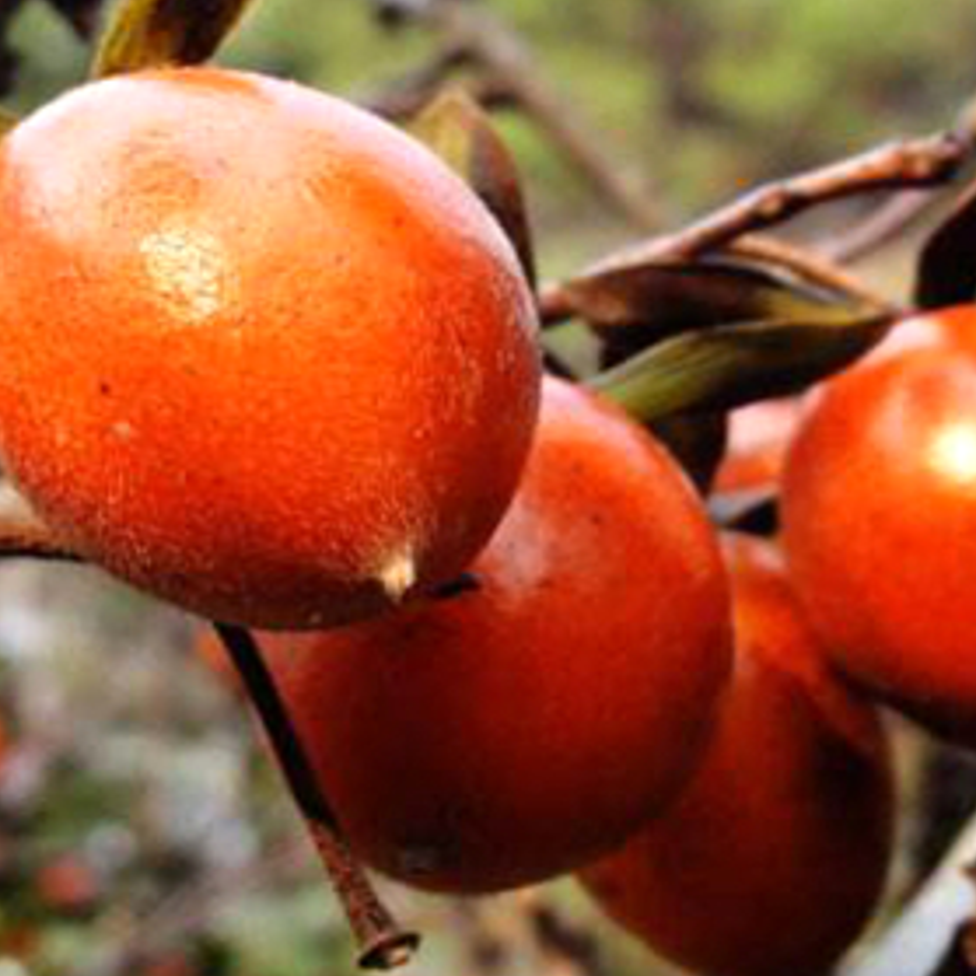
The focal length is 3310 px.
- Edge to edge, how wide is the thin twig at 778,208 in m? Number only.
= 0.002
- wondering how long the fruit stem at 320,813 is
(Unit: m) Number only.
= 0.016
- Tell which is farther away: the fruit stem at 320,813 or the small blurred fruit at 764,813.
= small blurred fruit
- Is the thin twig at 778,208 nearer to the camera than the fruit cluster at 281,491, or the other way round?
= fruit cluster
